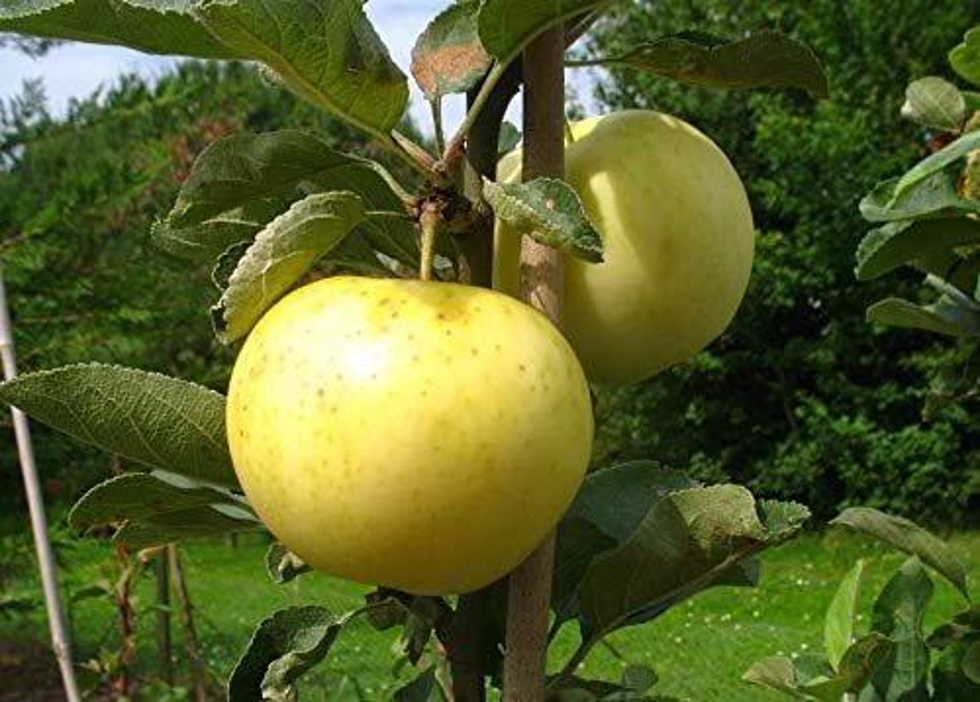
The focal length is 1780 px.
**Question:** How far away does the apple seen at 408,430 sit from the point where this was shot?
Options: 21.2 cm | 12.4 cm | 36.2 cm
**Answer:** 36.2 cm

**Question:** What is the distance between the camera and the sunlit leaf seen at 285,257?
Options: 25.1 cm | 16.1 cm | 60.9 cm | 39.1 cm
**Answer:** 39.1 cm

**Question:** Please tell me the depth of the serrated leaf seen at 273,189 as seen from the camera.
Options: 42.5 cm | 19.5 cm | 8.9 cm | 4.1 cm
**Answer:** 42.5 cm

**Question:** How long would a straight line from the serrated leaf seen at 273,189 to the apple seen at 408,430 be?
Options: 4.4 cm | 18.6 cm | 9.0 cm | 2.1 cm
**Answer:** 9.0 cm

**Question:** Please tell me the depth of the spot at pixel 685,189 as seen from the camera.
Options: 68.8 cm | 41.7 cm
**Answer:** 41.7 cm

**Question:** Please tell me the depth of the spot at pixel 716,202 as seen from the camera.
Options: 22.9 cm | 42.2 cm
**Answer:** 42.2 cm

